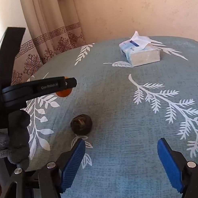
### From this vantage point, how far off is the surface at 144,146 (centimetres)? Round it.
16 cm

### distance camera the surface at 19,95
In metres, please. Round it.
0.11 m

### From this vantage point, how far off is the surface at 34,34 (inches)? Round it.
23 in

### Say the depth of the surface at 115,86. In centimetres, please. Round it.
29 cm

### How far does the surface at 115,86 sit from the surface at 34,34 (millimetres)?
616 mm

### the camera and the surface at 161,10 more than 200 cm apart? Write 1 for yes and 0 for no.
0

